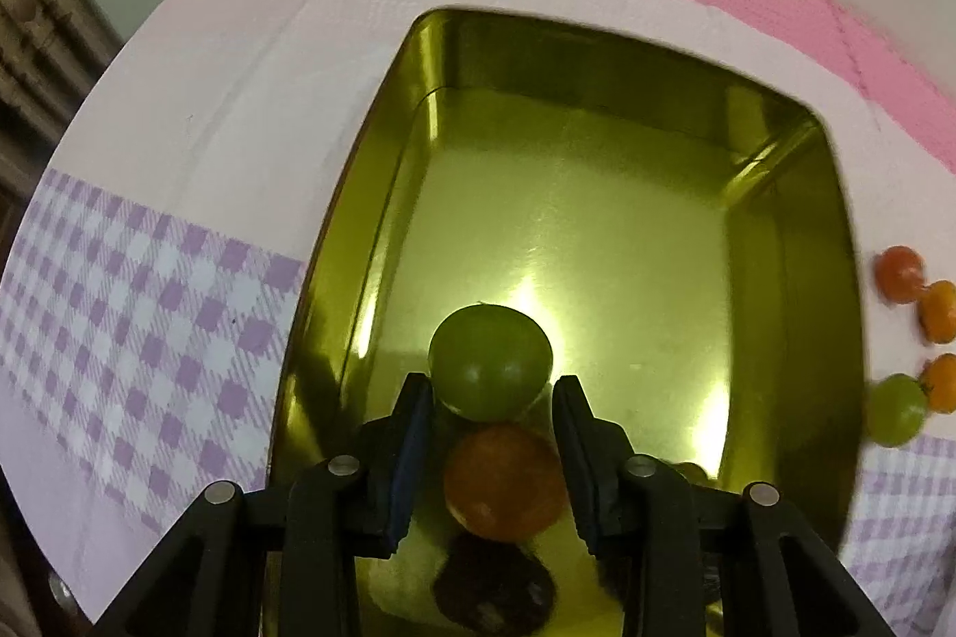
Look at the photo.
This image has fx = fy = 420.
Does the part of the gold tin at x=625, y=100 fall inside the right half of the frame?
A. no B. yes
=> B. yes
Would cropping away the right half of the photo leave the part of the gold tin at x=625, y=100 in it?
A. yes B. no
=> B. no
